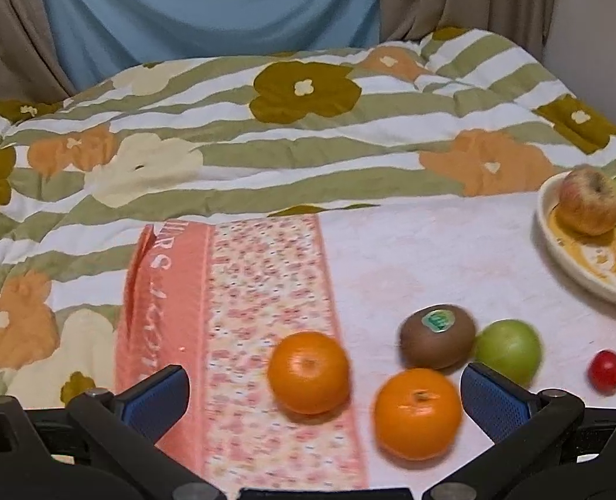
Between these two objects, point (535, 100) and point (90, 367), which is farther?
point (535, 100)

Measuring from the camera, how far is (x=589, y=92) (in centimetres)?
117.6

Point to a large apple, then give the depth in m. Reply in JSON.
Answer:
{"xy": [589, 201], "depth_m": 0.363}

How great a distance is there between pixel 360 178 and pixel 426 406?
58.3cm

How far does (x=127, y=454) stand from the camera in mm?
71

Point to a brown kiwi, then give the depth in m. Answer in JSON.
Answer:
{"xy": [438, 336], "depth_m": 0.298}

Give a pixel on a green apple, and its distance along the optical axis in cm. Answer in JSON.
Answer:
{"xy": [509, 350], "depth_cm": 27.5}

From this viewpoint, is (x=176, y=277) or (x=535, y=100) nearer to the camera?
(x=176, y=277)

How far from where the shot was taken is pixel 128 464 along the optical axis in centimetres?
6.8

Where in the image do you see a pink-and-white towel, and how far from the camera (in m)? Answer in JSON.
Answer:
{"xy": [391, 262], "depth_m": 0.403}

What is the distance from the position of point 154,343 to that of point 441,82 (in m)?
1.016

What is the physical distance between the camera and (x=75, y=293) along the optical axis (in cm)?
67.2

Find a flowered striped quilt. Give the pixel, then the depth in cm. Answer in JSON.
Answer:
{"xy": [274, 127], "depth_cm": 93.5}

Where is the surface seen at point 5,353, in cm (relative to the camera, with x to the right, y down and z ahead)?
(-48.2, 15.8, 56.0)

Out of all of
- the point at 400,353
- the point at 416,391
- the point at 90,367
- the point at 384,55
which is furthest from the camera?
the point at 384,55

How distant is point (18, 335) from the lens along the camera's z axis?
592 mm

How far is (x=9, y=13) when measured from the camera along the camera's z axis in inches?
39.03

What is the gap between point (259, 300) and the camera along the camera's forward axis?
38.1cm

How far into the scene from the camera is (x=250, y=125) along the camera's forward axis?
0.949 metres

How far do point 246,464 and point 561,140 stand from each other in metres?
0.920

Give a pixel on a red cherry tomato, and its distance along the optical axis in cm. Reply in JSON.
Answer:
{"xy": [606, 371], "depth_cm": 27.3}

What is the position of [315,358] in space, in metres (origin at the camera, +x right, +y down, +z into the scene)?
(0.005, 0.073, 0.287)

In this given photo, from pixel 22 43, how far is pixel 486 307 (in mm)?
1490
